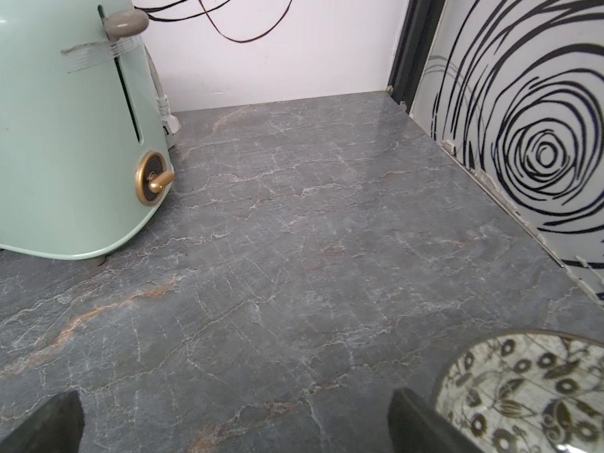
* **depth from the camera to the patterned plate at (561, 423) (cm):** 16.7
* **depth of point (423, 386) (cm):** 20.0
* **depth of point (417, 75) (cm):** 47.1
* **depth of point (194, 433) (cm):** 16.3
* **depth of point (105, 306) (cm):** 20.3
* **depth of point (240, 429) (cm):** 16.8
